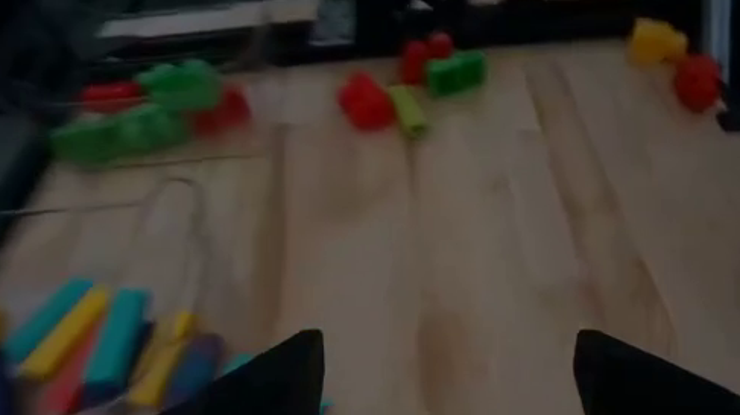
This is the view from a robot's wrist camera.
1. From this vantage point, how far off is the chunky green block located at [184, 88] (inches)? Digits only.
19.2
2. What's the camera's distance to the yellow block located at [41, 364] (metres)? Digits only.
0.354
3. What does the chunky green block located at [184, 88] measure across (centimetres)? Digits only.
4.2
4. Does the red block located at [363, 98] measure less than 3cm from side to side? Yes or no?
No
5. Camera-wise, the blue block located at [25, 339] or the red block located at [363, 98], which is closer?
blue block
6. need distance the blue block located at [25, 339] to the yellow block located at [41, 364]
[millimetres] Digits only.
31
